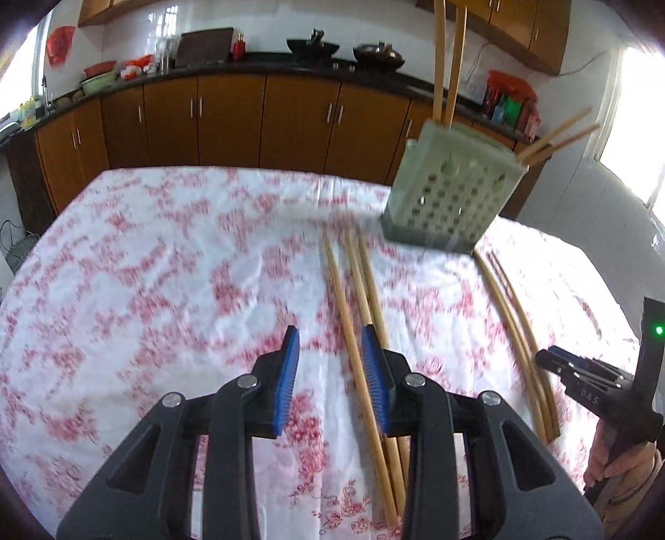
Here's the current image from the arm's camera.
Pixel (158, 251) is how far from the camera, in metres? Answer in a sentence. -> It's 0.212 meters away.
Does the camera see pixel (216, 152) at a greater distance than pixel (243, 201)? Yes or no? -> Yes
is the camera less than 0.2 meters away from pixel (481, 201)
Yes or no? -> No
How far from the camera would you say pixel (516, 169) is, in metres? Tell me briefly. -> Close to 0.206 meters.
the depth at pixel (472, 258), in metres? Tell me briefly. -> Somewhere near 0.306 meters.
If I'm looking through this camera, how far away is pixel (208, 323), in metres? Answer in a sentence. -> The camera is 0.176 meters from pixel (208, 323).
